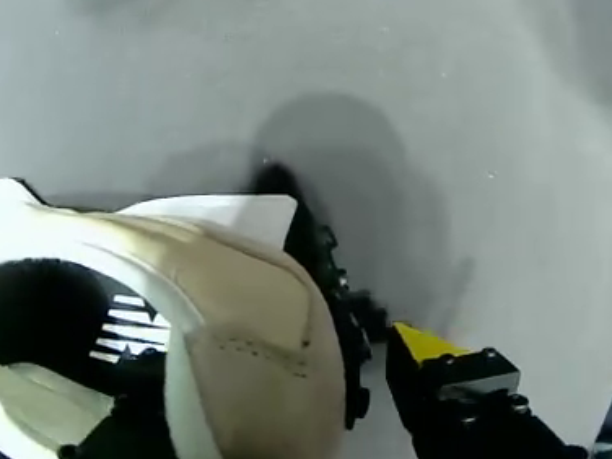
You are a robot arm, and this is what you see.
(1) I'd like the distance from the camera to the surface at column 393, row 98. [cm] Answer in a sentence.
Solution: The camera is 14.6 cm from the surface at column 393, row 98.
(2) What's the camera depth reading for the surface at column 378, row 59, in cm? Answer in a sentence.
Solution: I'd say 14.3 cm.
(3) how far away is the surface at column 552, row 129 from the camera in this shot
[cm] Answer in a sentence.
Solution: The surface at column 552, row 129 sits about 15.2 cm away.
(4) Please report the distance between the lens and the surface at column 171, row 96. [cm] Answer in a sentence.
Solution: It's roughly 14.1 cm from the lens.
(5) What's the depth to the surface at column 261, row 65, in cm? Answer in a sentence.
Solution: It's 14.1 cm away.
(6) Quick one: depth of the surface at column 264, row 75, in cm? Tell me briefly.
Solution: Somewhere near 14.2 cm.
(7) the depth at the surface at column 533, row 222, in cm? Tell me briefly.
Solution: 15.7 cm.
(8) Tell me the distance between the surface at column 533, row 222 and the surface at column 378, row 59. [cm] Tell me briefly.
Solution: Around 11.8 cm, point to point.
